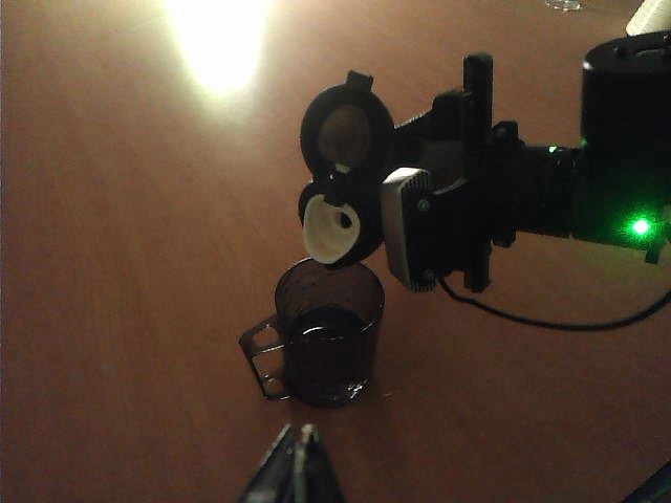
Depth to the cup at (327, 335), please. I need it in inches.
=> 12 inches
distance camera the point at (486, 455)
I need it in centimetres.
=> 36 centimetres
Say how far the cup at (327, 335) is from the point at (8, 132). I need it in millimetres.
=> 540 millimetres
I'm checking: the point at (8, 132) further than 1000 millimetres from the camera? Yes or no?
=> No
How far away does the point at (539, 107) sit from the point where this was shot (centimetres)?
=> 70 centimetres
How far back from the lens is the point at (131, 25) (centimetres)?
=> 81 centimetres
